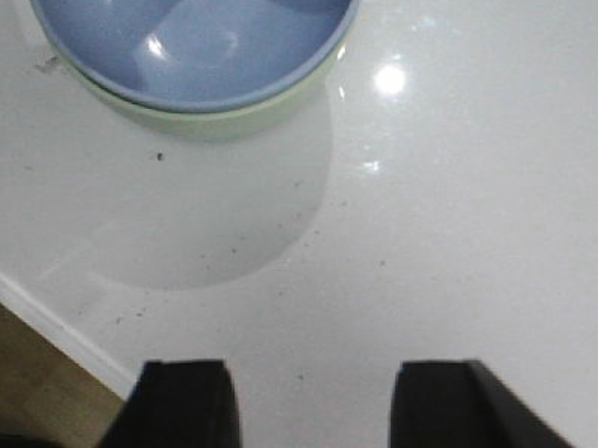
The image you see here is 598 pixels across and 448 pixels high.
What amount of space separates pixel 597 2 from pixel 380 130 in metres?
0.136

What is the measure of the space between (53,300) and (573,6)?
29.1cm

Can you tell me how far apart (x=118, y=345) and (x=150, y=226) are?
55 millimetres

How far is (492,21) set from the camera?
379 mm

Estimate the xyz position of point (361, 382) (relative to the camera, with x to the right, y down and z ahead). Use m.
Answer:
(0.026, 0.066, 0.311)

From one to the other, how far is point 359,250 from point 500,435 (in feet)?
0.802

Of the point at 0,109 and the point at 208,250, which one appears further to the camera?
the point at 0,109

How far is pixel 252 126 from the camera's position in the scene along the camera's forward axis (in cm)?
31.3

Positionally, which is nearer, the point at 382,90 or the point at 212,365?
the point at 212,365

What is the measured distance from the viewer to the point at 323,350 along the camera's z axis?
0.316 m

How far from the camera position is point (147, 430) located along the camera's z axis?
9.2 cm

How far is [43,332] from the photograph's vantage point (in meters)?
0.318

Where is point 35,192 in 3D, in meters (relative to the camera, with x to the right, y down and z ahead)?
(-0.120, -0.014, 0.341)

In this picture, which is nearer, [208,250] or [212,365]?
[212,365]

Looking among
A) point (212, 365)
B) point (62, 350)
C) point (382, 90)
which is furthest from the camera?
point (382, 90)

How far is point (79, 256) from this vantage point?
33.0 centimetres

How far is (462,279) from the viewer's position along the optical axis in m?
0.328

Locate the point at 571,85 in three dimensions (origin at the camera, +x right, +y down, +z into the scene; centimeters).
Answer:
(13.3, -6.8, 36.6)

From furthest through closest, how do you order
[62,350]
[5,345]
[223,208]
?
[5,345] > [223,208] > [62,350]

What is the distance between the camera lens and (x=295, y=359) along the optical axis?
1.031ft

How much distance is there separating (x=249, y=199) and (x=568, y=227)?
14.5 cm

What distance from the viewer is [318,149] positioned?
13.83 inches

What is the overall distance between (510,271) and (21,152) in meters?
0.230
